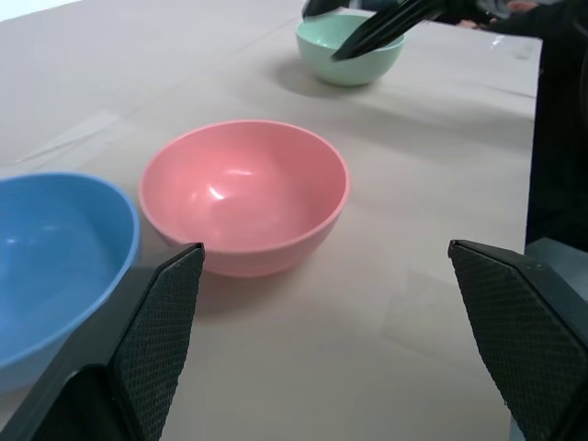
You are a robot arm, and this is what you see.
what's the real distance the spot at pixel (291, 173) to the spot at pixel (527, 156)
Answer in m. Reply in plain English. The spot at pixel (291, 173) and the spot at pixel (527, 156) are 0.260 m apart.
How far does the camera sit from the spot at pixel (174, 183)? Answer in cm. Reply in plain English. The depth of the spot at pixel (174, 183) is 26.5 cm.
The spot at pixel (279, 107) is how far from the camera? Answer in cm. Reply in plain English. The spot at pixel (279, 107) is at a depth of 42.2 cm.
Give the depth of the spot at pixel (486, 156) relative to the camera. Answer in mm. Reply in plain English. From the lens, the spot at pixel (486, 156) is about 371 mm away.
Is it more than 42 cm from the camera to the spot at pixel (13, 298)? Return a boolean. False
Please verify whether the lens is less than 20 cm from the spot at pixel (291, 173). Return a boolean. False
